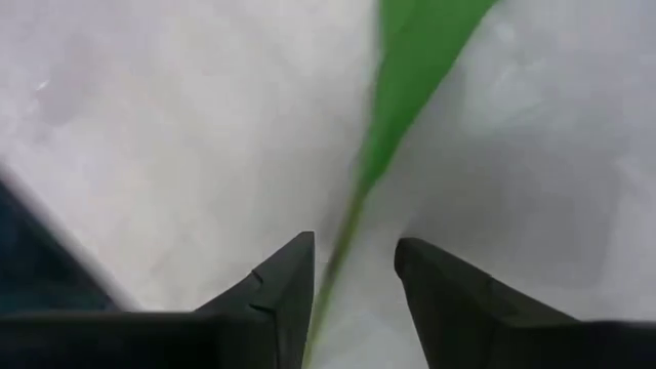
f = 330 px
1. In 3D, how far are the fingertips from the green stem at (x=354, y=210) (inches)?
Measured from the fingertips, the green stem at (x=354, y=210) is 0.4 inches away.
